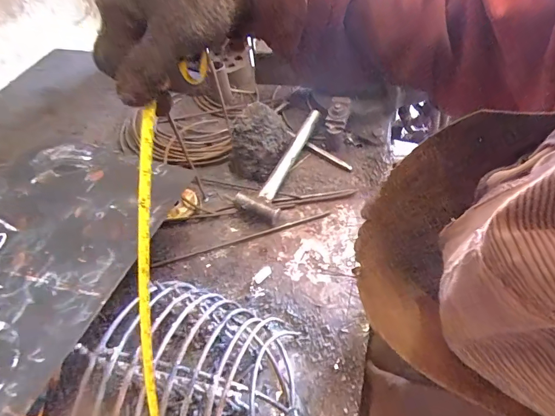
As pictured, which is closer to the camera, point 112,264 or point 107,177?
point 112,264

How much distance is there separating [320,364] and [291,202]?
0.862ft

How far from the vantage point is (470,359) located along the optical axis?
157 millimetres

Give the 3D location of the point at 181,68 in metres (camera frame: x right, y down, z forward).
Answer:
(-0.076, -0.111, 0.300)

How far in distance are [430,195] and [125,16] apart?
0.844ft

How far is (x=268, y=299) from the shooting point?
1.675 ft

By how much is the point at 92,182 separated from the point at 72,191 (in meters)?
0.028

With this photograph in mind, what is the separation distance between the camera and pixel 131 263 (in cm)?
45.4

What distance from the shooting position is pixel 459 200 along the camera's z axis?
281 millimetres

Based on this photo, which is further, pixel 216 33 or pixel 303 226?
pixel 303 226

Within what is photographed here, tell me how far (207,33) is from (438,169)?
0.197 m

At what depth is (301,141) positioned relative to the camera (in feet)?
2.147

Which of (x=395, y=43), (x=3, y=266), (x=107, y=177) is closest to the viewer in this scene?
(x=395, y=43)

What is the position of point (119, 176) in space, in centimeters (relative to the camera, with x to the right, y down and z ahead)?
(-22.2, -4.5, 54.1)

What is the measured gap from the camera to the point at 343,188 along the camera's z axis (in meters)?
0.618

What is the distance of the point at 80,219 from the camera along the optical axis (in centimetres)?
49.6

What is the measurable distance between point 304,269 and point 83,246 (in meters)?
0.285

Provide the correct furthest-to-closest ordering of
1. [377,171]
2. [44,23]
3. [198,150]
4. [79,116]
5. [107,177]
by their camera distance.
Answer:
[44,23], [79,116], [198,150], [377,171], [107,177]

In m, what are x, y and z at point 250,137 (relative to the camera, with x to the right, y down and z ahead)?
(-0.042, -0.114, 0.600)

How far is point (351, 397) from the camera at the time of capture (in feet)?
1.356

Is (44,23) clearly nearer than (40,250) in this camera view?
No

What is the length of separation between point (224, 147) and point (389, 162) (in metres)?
0.300

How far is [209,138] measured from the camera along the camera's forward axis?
71.7cm
